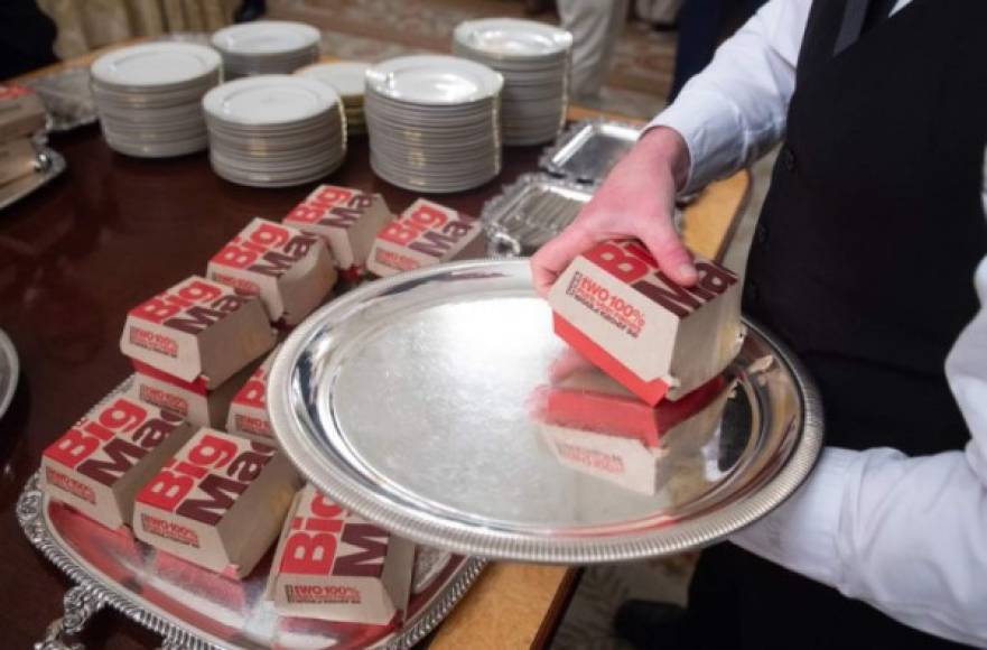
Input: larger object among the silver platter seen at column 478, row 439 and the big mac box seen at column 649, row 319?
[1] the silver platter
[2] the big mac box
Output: 1
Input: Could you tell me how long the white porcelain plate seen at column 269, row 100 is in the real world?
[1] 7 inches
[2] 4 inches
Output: 1
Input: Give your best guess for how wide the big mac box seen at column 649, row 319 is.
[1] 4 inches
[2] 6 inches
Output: 1
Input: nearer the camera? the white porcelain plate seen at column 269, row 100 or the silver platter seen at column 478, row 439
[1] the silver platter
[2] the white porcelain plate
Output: 1
